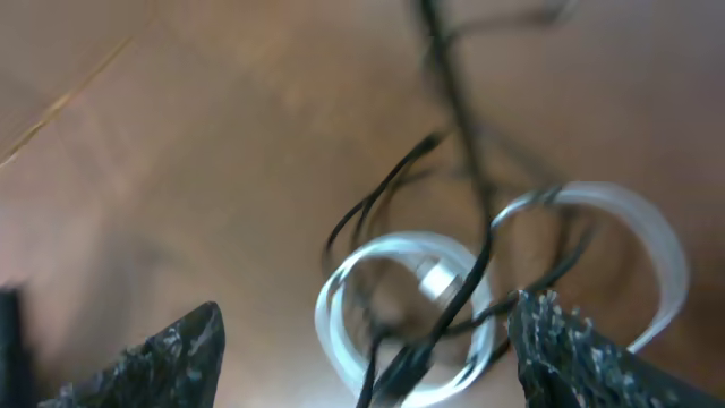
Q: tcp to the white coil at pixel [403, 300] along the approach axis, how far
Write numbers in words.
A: five inches
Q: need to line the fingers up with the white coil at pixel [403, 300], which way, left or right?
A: right
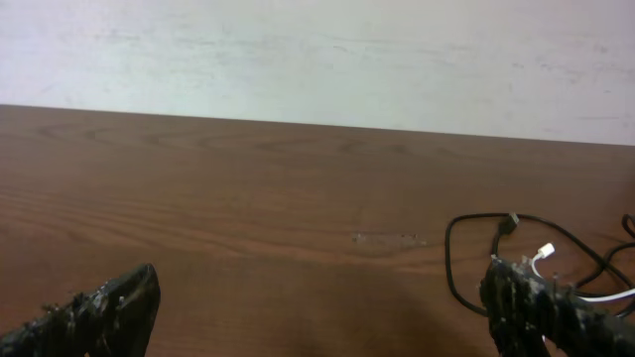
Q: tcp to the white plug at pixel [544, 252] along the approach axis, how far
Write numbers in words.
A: eight inches
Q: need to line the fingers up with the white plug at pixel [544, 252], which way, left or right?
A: right
